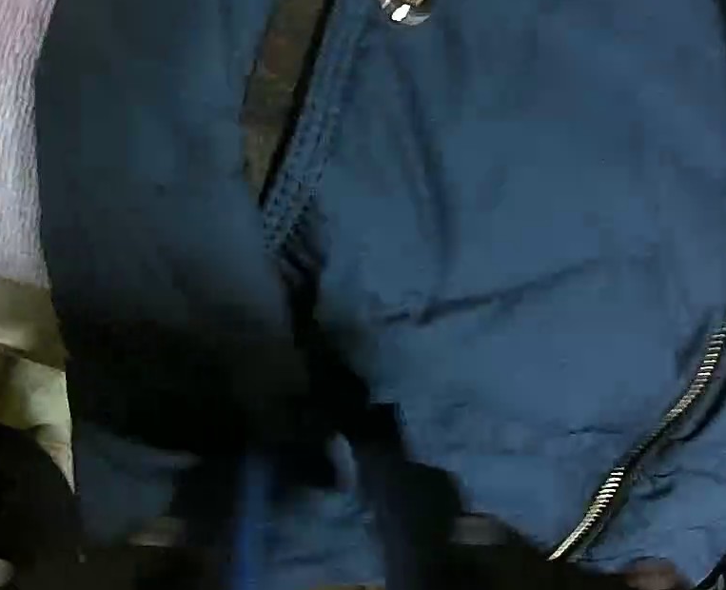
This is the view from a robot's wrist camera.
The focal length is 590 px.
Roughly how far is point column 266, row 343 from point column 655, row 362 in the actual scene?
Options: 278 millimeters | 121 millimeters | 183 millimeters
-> 121 millimeters
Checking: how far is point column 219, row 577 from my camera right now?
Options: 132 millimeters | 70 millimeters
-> 70 millimeters
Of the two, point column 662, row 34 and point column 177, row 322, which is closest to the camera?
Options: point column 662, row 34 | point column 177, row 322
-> point column 177, row 322
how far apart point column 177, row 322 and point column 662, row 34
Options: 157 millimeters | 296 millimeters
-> 157 millimeters
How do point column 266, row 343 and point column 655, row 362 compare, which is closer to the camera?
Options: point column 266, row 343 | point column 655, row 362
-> point column 266, row 343
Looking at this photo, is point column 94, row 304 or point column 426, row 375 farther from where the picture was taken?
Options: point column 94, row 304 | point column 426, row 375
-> point column 426, row 375
